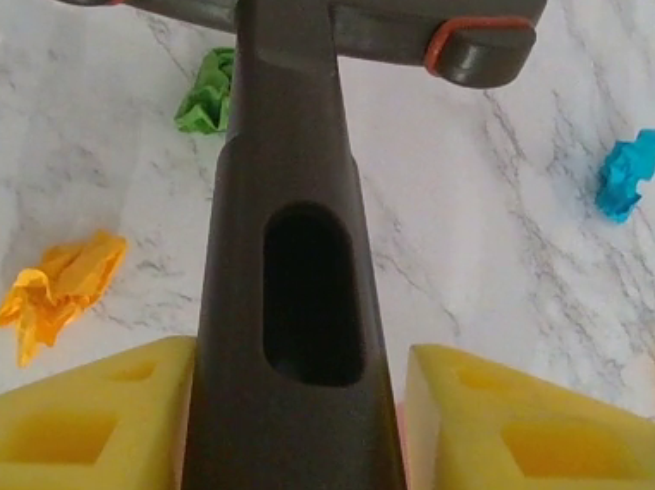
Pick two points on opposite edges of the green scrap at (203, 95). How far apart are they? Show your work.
Physical size ≈ 3.5 cm
Edges: (200, 133), (208, 54)
Size in the image = √((208 - 200)² + (133 - 54)²) = 79 px
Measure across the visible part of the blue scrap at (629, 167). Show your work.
Physical size ≈ 5.7 cm
Edges: (604, 214), (650, 129)
Size in the image = √((650 - 604)² + (214 - 129)²) = 97 px
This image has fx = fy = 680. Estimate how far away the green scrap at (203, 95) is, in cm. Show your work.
Depth = focal length · physical size / size in the image = 680 · 3.5 / 79 = 30.1 cm
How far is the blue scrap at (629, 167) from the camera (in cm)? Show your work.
Depth = focal length · physical size / size in the image = 680 · 5.7 / 97 = 40.0 cm
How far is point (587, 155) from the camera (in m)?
0.421
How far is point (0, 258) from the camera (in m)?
0.257
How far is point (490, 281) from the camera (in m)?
0.366
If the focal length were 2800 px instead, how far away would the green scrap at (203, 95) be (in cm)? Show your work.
Depth = focal length · physical size / size in the image = 2800 · 3.5 / 79 = 124.1 cm
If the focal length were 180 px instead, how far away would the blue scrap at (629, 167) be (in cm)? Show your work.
Depth = focal length · physical size / size in the image = 180 · 5.7 / 97 = 10.6 cm
